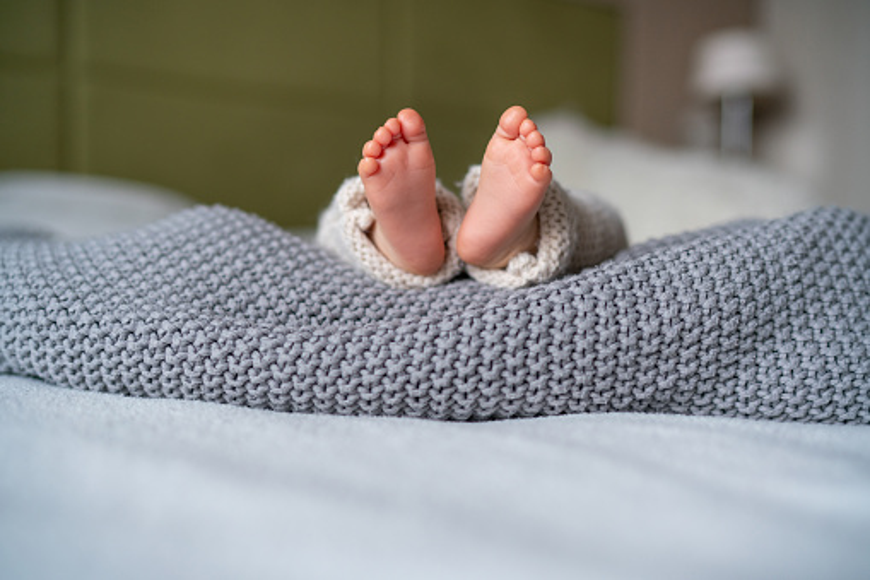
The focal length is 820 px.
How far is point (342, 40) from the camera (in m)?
1.846
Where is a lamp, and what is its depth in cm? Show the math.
Position in the image: (735, 81)
Opposite edges: (735, 29), (735, 153)
Size in the image = 153 − 29 = 124 px
Physical size ≈ 36.0 cm
Depth = focal length × physical size / size in the image = 820 × 36.0 / 124 = 238.1 cm
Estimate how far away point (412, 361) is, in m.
0.620
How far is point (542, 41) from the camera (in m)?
2.164
